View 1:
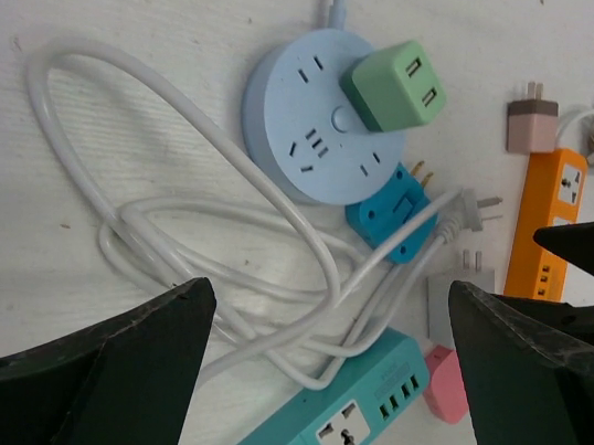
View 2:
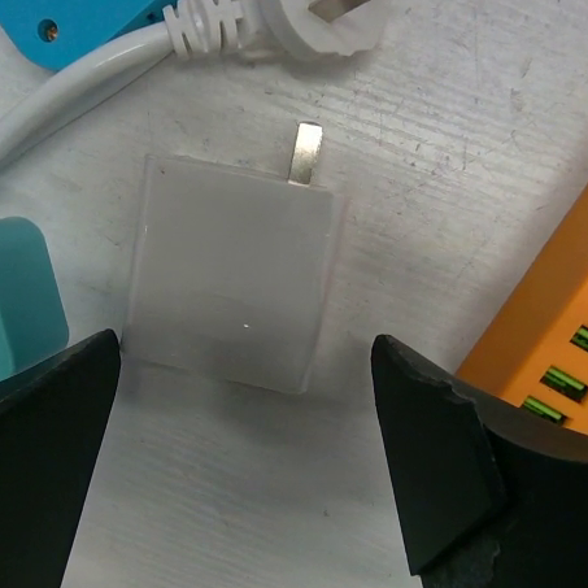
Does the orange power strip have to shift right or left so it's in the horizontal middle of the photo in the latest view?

left

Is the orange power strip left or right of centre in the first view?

right

